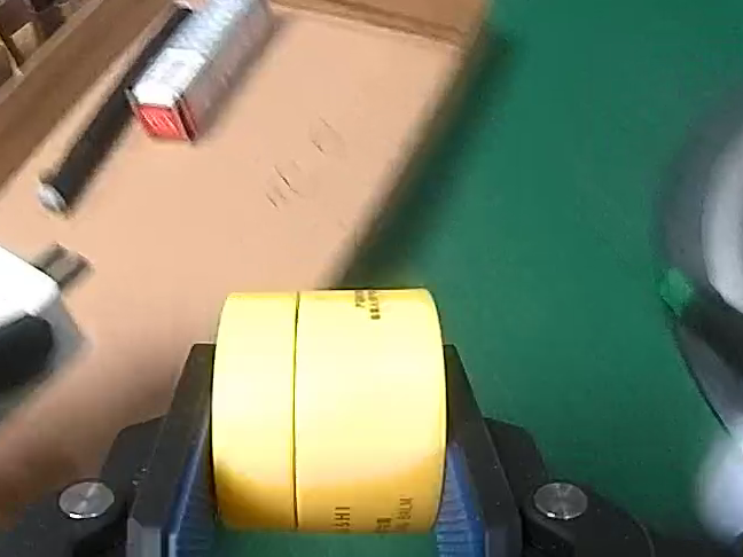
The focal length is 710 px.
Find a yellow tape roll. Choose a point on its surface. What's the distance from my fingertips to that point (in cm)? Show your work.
Where the fingertips would meet: at (324, 395), depth ≈ 12.9 cm
Yellow tape roll: at (255, 340), depth ≈ 10.3 cm
Ahead = object depth − fingertip depth = 10.3 − 12.9 = -2.6 cm
Right of the fingertips ≈ -1.0 cm
Down from the fingertips ≈ -1.6 cm
Distance = √(ahead² + right² + down²) = √((-2.6)² + (-1.0)² + (-1.6)²) = 3.2 cm
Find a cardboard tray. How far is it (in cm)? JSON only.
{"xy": [306, 155], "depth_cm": 30.8}
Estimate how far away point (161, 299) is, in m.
0.275
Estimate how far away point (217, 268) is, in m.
0.279
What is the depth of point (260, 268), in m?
0.276
